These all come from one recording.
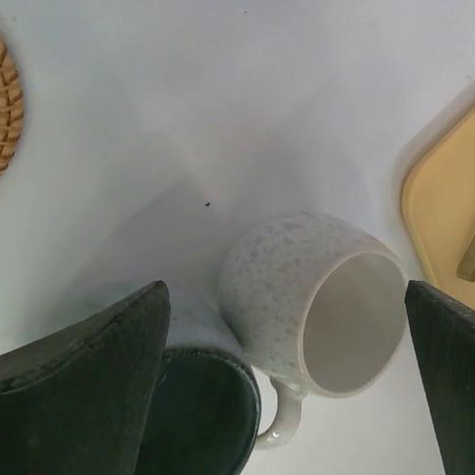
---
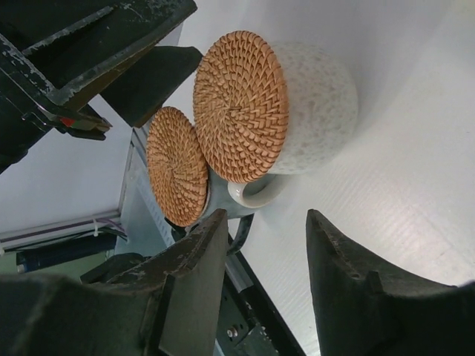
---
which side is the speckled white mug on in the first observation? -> right
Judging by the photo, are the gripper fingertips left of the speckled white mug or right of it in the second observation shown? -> left
